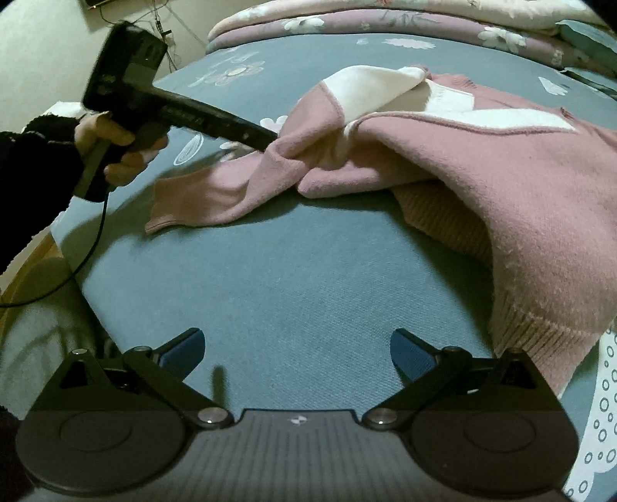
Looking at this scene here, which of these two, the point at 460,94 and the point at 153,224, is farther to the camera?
the point at 460,94

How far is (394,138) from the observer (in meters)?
0.156

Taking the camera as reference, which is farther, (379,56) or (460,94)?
(379,56)

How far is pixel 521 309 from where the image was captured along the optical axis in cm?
10.1

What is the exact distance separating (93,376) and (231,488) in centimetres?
5.5

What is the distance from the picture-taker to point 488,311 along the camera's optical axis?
0.461 ft

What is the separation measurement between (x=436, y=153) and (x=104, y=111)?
24.9 cm

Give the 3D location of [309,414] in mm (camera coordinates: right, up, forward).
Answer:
(2, -33, 58)

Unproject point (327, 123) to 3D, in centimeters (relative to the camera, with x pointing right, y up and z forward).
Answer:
(2.0, 10.9, 20.1)

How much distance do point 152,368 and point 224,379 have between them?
0.092 metres

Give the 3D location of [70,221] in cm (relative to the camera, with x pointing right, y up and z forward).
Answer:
(-35.2, 6.8, 33.4)

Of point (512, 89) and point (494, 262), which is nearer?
point (494, 262)

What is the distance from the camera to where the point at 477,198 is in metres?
0.111

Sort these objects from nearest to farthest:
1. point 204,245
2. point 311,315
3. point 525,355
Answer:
point 525,355, point 311,315, point 204,245

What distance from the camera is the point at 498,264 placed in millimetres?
108

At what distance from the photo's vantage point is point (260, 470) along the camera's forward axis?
4.1 centimetres

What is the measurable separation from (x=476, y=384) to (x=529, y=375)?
1.9cm

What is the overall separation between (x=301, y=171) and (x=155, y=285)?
0.151 metres

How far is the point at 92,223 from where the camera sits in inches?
12.15

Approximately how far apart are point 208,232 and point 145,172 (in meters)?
0.204

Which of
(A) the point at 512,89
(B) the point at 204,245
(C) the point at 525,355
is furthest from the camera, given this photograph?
(A) the point at 512,89

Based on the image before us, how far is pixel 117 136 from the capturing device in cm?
19.3

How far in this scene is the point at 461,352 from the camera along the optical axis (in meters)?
0.084
